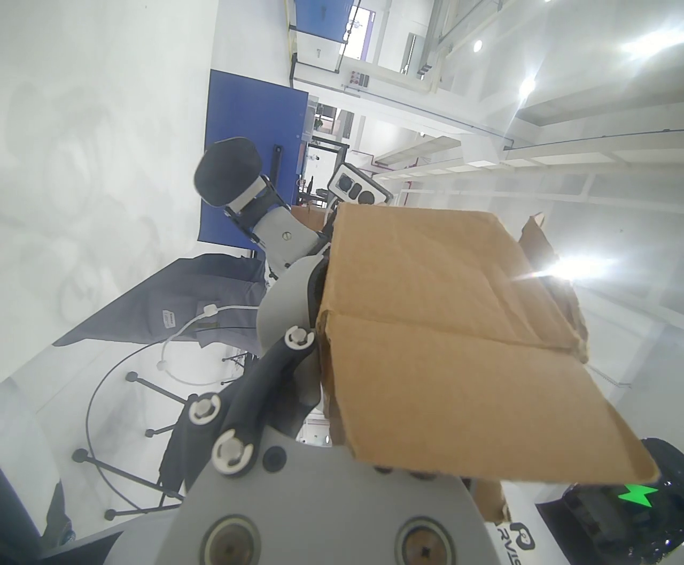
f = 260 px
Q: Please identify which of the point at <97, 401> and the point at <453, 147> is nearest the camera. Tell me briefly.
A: The point at <97, 401>.
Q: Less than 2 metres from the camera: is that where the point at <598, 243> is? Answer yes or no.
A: No.
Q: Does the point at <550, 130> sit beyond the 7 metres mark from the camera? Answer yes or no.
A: No.
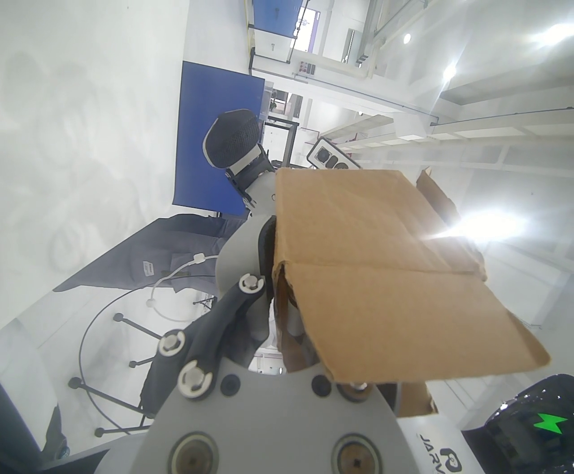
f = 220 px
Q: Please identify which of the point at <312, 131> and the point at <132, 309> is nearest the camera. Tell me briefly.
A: The point at <132, 309>.
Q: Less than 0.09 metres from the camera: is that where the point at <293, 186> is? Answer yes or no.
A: No.
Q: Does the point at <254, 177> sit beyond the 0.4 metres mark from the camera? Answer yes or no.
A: No.
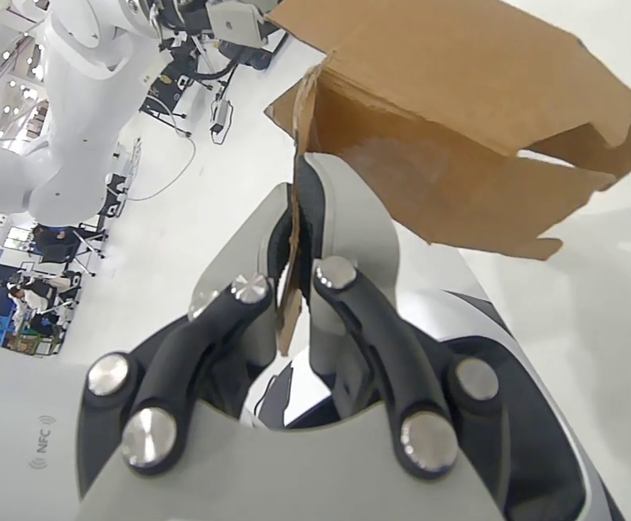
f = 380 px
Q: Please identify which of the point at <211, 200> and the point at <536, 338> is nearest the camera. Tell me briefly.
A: The point at <536, 338>.
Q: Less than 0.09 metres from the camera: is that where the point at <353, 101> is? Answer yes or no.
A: No.
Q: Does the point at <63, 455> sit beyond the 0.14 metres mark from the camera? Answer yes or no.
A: Yes.
